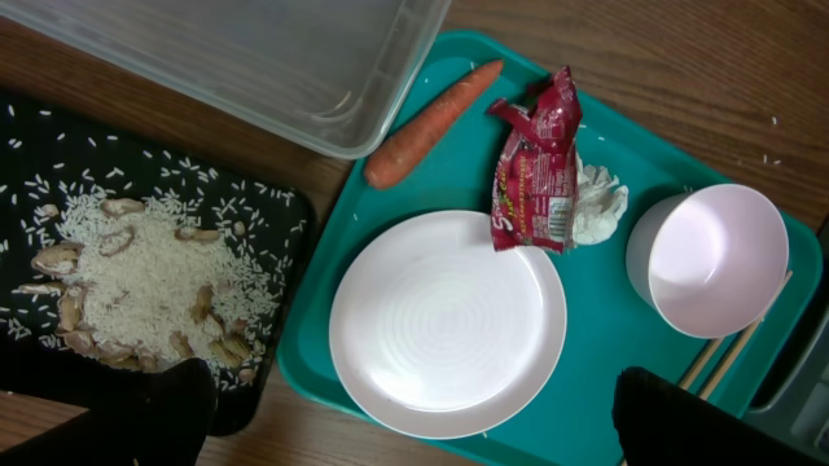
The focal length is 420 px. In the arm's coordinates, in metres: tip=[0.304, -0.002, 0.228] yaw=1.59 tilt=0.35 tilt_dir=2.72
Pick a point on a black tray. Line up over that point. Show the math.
Black tray: pixel (44, 373)
Going straight down, the gripper lands at: (366, 234)
Offset right in the image: about -0.232 m
Offset up in the image: about -0.100 m
Image right, in the arm's axes = (cos(yaw), sin(yaw)) = (cos(1.59), sin(1.59)) = (-0.019, 1.000)
Image up, in the arm's axes = (-sin(yaw), cos(yaw)) = (-1.000, -0.019)
Move = offset right * image right + offset up * image up = -0.232 * (-0.019, 1.000) + (-0.100) * (-1.000, -0.019) = (0.104, -0.230) m
Goal = tip + move = (0.304, -0.002) + (0.104, -0.230) = (0.408, -0.232) m
Length of the move = sqrt(0.104^2 + (-0.230)^2) = 0.252 m
Lined up to begin with (within 0.02 m)? 0.252 >= 0.02, so no
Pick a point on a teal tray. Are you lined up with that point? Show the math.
Teal tray: pixel (560, 432)
Going straight down, the gripper lands at: (366, 234)
Offset right in the image: about 0.173 m
Offset up in the image: about -0.184 m
Image right, in the arm's axes = (cos(yaw), sin(yaw)) = (cos(1.59), sin(1.59)) = (-0.019, 1.000)
Image up, in the arm's axes = (-sin(yaw), cos(yaw)) = (-1.000, -0.019)
Move = offset right * image right + offset up * image up = 0.173 * (-0.019, 1.000) + (-0.184) * (-1.000, -0.019) = (0.181, 0.176) m
Goal = tip + move = (0.304, -0.002) + (0.181, 0.176) = (0.485, 0.174) m
Length of the move = sqrt(0.181^2 + 0.176^2) = 0.252 m
Lined up (within 0.02 m)? 0.252 >= 0.02, so no
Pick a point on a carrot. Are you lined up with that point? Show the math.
Carrot: pixel (402, 153)
Going straight down, the gripper lands at: (366, 234)
Offset right in the image: about 0.023 m
Offset up in the image: about 0.061 m
Image right, in the arm's axes = (cos(yaw), sin(yaw)) = (cos(1.59), sin(1.59)) = (-0.019, 1.000)
Image up, in the arm's axes = (-sin(yaw), cos(yaw)) = (-1.000, -0.019)
Move = offset right * image right + offset up * image up = 0.023 * (-0.019, 1.000) + 0.061 * (-1.000, -0.019) = (-0.061, 0.022) m
Goal = tip + move = (0.304, -0.002) + (-0.061, 0.022) = (0.243, 0.020) m
Length of the move = sqrt((-0.061)^2 + 0.022^2) = 0.065 m
Lined up (within 0.02 m)? 0.065 >= 0.02, so no
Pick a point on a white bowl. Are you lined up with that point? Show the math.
White bowl: pixel (709, 238)
Going straight down, the gripper lands at: (366, 234)
Offset right in the image: about 0.295 m
Offset up in the image: about -0.006 m
Image right, in the arm's axes = (cos(yaw), sin(yaw)) = (cos(1.59), sin(1.59)) = (-0.019, 1.000)
Image up, in the arm's axes = (-sin(yaw), cos(yaw)) = (-1.000, -0.019)
Move = offset right * image right + offset up * image up = 0.295 * (-0.019, 1.000) + (-0.006) * (-1.000, -0.019) = (0.000, 0.295) m
Goal = tip + move = (0.304, -0.002) + (0.000, 0.295) = (0.304, 0.293) m
Length of the move = sqrt(0.000^2 + 0.295^2) = 0.295 m
Lined up (within 0.02 m)? 0.295 >= 0.02, so no
